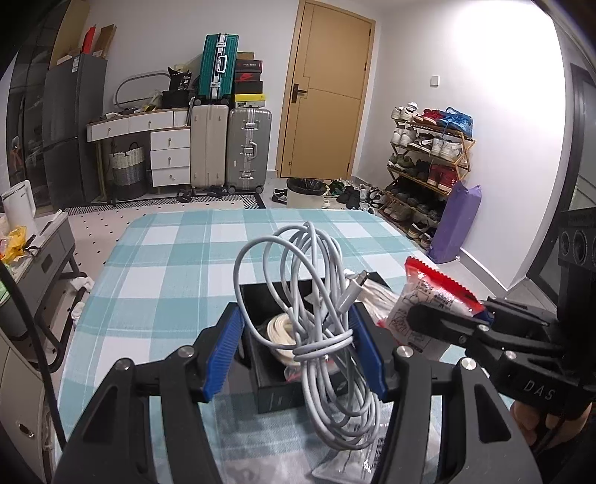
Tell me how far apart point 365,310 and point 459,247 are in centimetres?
165.0

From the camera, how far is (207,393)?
0.060m

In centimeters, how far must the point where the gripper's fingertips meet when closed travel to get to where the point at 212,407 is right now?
15.3

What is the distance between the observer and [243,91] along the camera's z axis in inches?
59.07

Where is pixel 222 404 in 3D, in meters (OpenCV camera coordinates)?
(-0.073, 0.154, 0.179)

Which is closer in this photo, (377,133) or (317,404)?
(317,404)

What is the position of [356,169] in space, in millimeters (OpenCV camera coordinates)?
(721, -954, 2607)

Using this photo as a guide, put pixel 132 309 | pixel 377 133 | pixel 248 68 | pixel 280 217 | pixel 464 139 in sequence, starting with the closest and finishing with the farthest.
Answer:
1. pixel 132 309
2. pixel 280 217
3. pixel 464 139
4. pixel 248 68
5. pixel 377 133

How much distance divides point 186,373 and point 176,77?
6.552 feet

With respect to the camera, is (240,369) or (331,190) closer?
(240,369)

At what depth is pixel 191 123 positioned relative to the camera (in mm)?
1433

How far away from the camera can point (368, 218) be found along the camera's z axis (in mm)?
629

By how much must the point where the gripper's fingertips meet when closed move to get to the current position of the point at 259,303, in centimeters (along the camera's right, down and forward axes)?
(-4.2, 2.8, 11.9)

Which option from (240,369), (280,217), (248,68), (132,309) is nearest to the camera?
(240,369)

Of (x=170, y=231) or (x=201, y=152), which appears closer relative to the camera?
(x=170, y=231)

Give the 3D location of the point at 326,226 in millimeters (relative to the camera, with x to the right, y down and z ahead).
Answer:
(71, -52, 550)

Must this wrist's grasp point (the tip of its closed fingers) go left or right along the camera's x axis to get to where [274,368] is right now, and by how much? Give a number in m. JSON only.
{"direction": "left", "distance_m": 0.024}

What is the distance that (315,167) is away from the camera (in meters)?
2.466

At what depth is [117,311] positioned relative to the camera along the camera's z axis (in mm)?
238

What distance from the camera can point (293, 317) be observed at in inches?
4.66

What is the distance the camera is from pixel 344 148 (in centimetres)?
243.1

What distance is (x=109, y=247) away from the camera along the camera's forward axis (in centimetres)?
100.9

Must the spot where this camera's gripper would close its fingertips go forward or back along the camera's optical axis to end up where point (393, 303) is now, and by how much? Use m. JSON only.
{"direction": "forward", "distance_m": 0.077}

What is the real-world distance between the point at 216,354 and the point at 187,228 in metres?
0.437

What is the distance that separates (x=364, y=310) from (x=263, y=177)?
6.227 ft

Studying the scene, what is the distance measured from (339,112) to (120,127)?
2162mm

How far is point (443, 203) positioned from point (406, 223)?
374 millimetres
